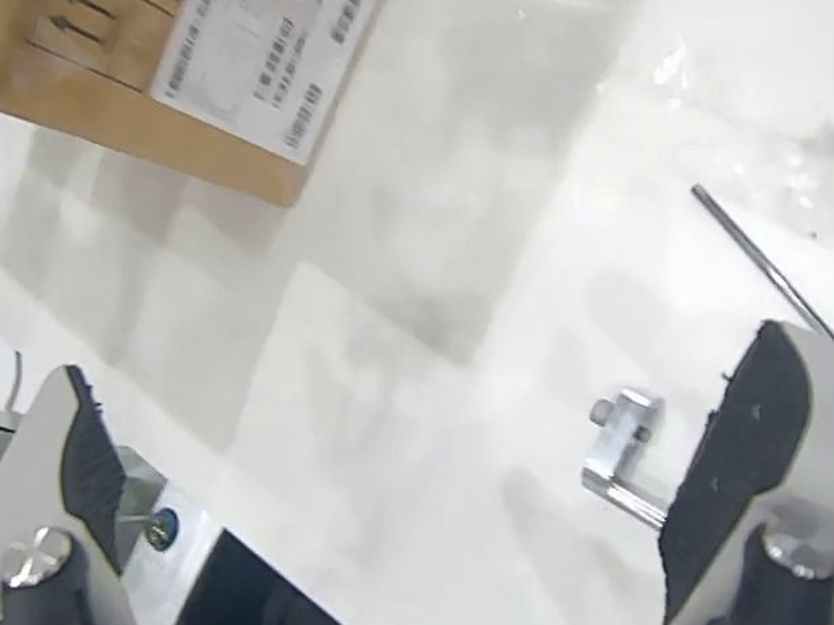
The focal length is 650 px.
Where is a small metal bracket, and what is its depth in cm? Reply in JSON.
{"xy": [625, 420], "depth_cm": 24.9}
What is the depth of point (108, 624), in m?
0.075
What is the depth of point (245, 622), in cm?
69.9
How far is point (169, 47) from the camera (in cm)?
26.1
